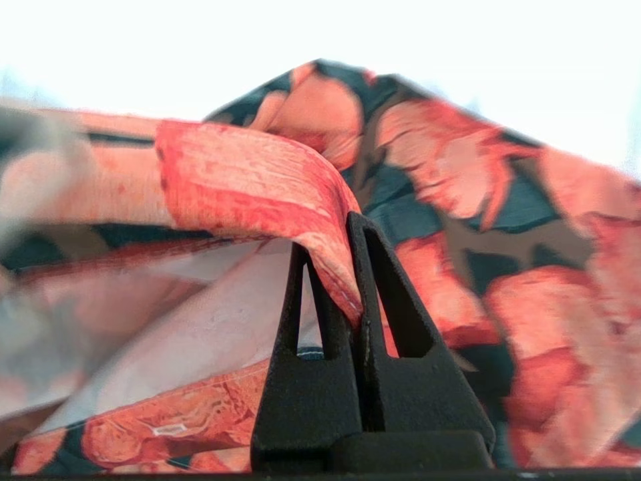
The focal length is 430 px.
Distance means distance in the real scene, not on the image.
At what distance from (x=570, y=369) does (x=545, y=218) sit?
6.1cm

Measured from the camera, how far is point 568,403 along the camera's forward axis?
0.17m

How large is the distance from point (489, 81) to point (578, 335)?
0.11 meters

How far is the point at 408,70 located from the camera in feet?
0.63

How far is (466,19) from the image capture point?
0.593ft

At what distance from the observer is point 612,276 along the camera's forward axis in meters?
0.17

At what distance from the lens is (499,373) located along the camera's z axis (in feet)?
0.58

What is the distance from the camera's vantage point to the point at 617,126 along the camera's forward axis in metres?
0.16

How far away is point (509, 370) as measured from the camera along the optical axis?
178mm

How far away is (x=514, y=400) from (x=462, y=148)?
0.353ft

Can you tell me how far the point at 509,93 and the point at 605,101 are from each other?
33 mm

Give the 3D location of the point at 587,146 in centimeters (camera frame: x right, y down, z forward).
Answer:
(10.1, -3.6, 16.5)

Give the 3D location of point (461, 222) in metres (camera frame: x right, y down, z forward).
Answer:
(0.061, -0.008, 0.191)

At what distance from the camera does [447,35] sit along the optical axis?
18.4 centimetres

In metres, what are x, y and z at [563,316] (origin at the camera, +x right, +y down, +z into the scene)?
(0.098, 0.031, 0.175)

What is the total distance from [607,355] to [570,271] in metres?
0.04

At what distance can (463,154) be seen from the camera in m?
0.19

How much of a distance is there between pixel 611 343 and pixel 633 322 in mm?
12
